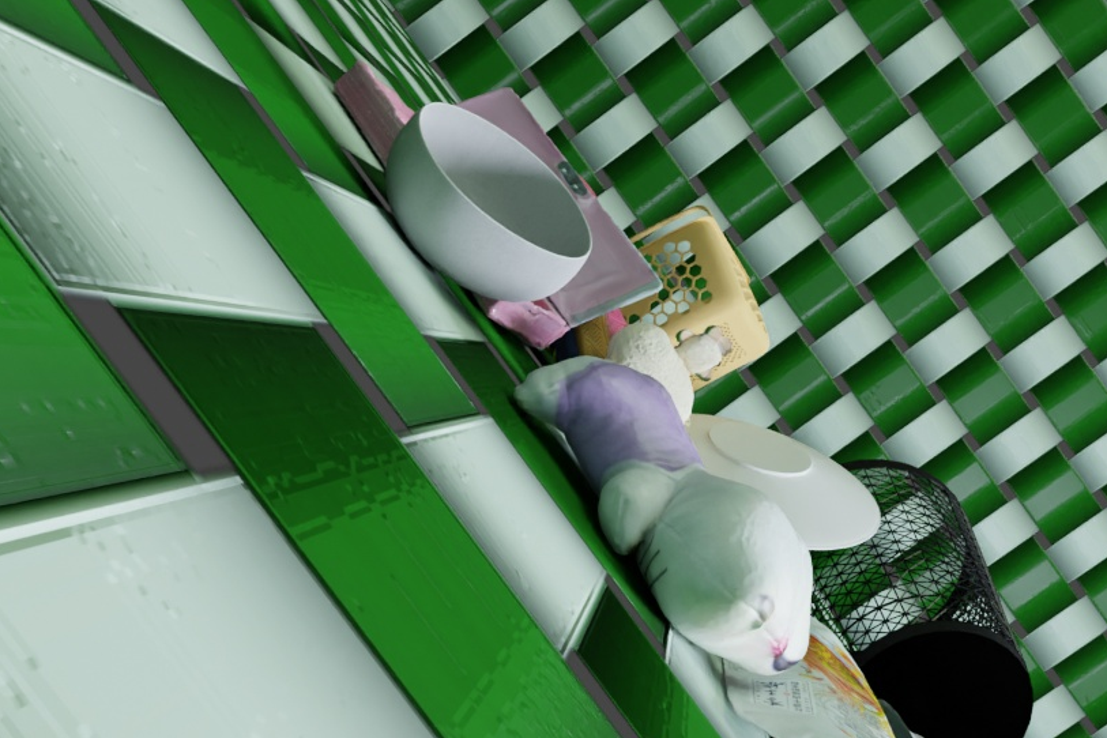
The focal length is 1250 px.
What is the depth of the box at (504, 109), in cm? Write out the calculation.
Endpoints: (360, 59), (566, 334)
Physical span ≈ 25.2 cm
Span in the image = sqrt((566 - 360)^2 + (334 - 59)^2) = 344 px
Distance = focal length * physical span / span in the image = 1250 * 25.2 / 344 = 91.6 cm
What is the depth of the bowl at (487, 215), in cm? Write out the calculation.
Endpoints: (395, 138), (572, 280)
Physical span ≈ 14.0 cm
Span in the image = sqrt((572 - 395)^2 + (280 - 138)^2) = 227 px
Distance = focal length * physical span / span in the image = 1250 * 14.0 / 227 = 77.1 cm
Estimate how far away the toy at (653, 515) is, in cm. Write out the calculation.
Endpoints: (567, 359), (797, 665)
Physical span ≈ 21.9 cm
Span in the image = sqrt((797 - 567)^2 + (665 - 359)^2) = 383 px
Distance = focal length * physical span / span in the image = 1250 * 21.9 / 383 = 71.5 cm
